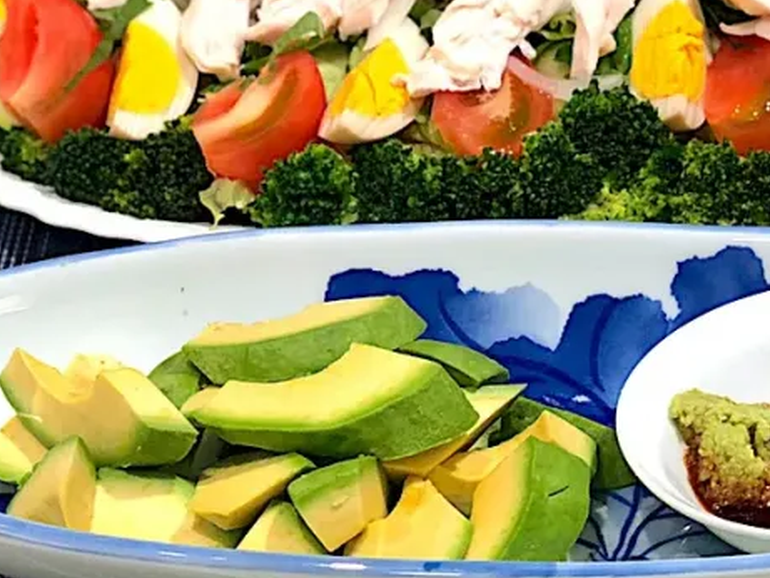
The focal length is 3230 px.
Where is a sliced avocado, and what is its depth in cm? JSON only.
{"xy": [343, 408], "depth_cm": 78.5}
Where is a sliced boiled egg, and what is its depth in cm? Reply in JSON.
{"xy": [672, 50], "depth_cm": 92.1}
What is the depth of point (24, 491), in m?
0.798
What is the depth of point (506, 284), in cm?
86.2
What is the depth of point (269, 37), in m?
0.942
